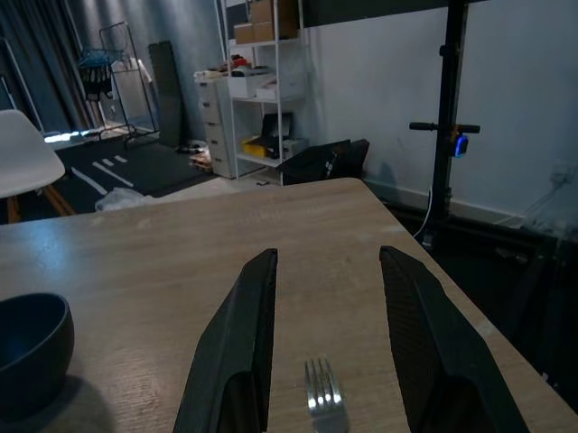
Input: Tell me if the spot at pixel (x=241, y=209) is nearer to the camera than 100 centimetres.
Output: Yep
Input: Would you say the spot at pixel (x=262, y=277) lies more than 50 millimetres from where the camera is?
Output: Yep
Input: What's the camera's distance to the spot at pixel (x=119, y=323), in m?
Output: It's roughly 0.36 metres from the lens.
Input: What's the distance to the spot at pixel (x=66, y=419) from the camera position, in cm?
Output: I'd estimate 27 centimetres.
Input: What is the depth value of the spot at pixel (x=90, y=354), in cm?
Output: Roughly 33 centimetres.
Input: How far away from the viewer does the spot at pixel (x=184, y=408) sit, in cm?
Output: Close to 6 centimetres.
